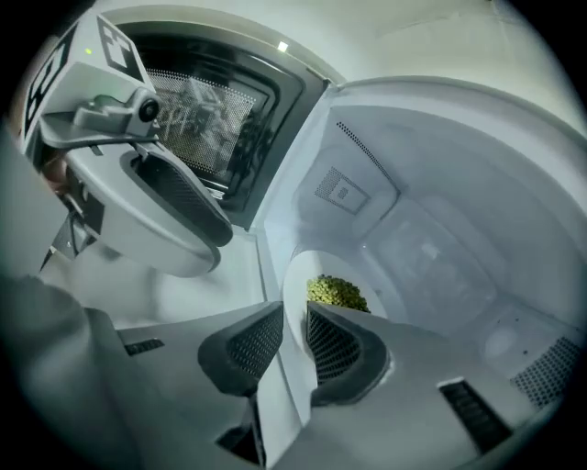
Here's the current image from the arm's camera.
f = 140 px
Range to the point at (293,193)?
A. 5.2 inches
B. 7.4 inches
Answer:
B. 7.4 inches
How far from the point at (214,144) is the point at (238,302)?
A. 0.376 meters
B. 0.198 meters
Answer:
B. 0.198 meters
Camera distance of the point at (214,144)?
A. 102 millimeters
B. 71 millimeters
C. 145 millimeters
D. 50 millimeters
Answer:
C. 145 millimeters
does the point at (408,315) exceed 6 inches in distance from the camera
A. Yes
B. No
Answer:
A. Yes
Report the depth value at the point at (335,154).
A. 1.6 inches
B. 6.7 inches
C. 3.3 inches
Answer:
B. 6.7 inches
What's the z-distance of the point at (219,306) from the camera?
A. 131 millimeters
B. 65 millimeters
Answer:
A. 131 millimeters
